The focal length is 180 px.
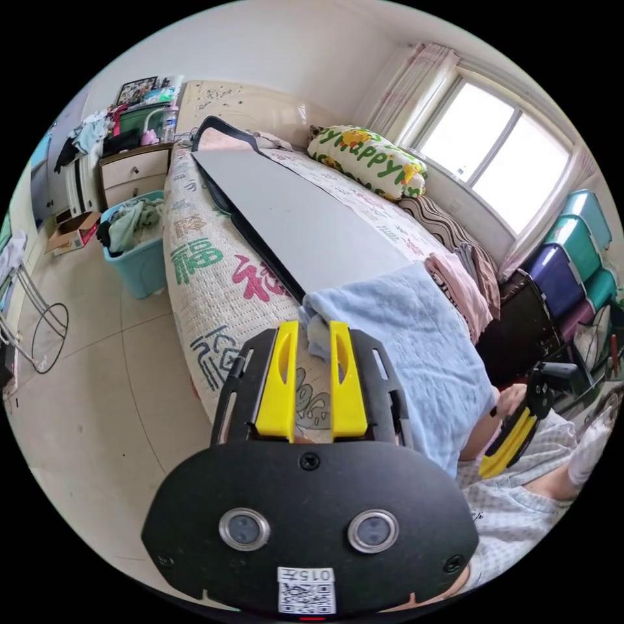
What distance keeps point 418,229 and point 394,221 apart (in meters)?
0.333

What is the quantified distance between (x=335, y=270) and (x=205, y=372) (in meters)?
0.288

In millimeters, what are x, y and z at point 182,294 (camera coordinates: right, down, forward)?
(-215, -37, 251)

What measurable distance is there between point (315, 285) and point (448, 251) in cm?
143.7

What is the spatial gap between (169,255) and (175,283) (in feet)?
0.296

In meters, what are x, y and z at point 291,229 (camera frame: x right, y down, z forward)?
(-0.052, -0.203, 0.392)

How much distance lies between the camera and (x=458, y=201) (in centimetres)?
121.0

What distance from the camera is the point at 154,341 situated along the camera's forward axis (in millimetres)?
575

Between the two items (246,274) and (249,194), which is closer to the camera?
(246,274)

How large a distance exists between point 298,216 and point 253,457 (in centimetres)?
51.1

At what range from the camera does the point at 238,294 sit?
266 mm

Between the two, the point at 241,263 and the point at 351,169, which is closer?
the point at 241,263

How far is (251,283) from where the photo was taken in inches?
11.23

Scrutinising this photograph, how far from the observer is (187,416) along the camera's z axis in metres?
0.490

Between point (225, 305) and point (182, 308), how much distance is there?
0.079 m

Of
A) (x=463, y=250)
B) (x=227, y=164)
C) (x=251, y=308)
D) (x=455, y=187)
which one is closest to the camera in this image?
(x=251, y=308)

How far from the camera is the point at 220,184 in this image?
1.466 ft

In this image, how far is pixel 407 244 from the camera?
0.704 meters

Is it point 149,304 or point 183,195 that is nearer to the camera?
point 183,195

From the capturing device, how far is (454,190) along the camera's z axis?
1190mm

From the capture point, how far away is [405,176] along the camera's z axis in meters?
1.088

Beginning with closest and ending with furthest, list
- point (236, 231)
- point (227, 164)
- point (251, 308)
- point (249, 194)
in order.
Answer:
point (251, 308) → point (236, 231) → point (249, 194) → point (227, 164)

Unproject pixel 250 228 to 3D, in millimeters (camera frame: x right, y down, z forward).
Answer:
(-137, -193, 354)
